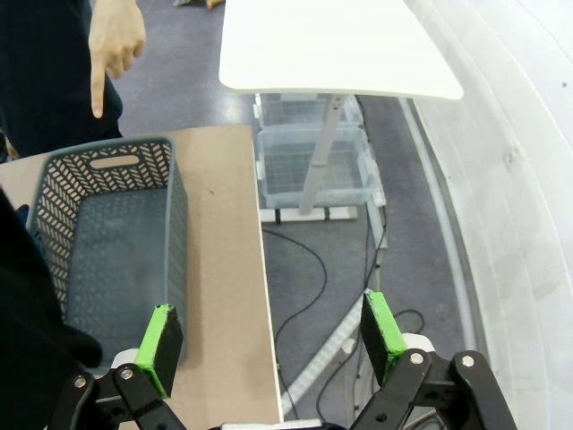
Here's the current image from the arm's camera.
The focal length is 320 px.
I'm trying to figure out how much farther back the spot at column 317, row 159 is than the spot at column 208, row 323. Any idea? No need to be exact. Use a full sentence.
The depth of the spot at column 317, row 159 exceeds that of the spot at column 208, row 323 by 0.63 metres.
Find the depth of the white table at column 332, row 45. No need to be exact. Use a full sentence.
The white table at column 332, row 45 has a depth from the camera of 0.71 metres.
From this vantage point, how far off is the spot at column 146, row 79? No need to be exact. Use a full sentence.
The z-distance from the camera to the spot at column 146, row 79 is 1.80 metres.
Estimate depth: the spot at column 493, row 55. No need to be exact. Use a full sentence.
In camera coordinates, the spot at column 493, row 55 has a depth of 1.01 metres.
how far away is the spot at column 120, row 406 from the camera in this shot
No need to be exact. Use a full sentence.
From the viewpoint of this photo, the spot at column 120, row 406 is 0.08 metres away.
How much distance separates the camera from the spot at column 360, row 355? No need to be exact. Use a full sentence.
Seen from the camera, the spot at column 360, row 355 lies at a depth of 1.25 metres.
